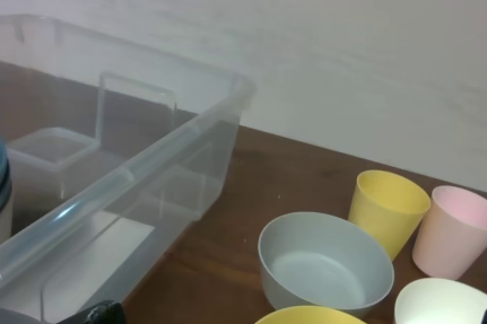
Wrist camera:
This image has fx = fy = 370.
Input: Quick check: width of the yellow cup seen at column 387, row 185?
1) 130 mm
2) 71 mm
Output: 2
